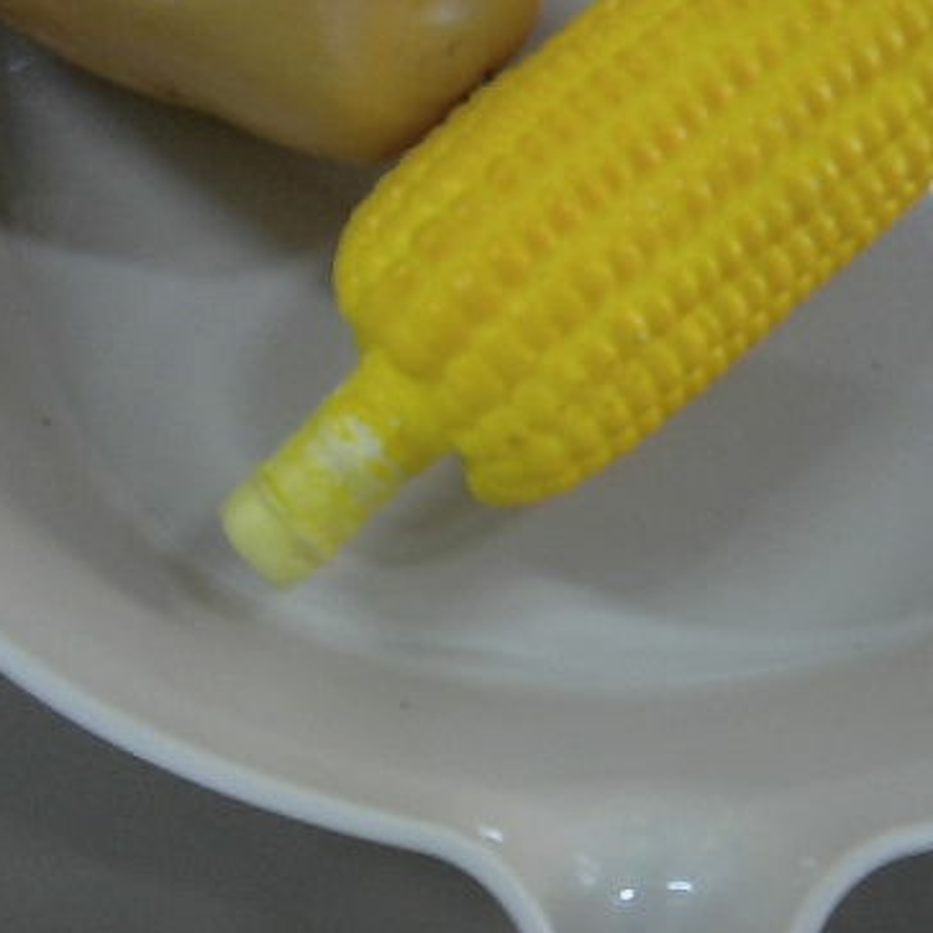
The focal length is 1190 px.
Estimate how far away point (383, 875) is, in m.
0.20
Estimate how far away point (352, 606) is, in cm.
18.9
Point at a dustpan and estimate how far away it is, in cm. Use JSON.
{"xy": [52, 644], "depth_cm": 14.1}
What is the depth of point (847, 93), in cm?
15.4
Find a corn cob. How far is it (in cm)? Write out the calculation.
Position in the image: (718, 234)
Edges: (522, 61), (761, 336)
Apparent span = sqrt((761 - 522)**2 + (336 - 61)**2) = 364 px
Physical span ~ 4.8 cm
Depth = focal length * physical span / apparent span = 1190 * 4.8 / 364 = 15.7 cm
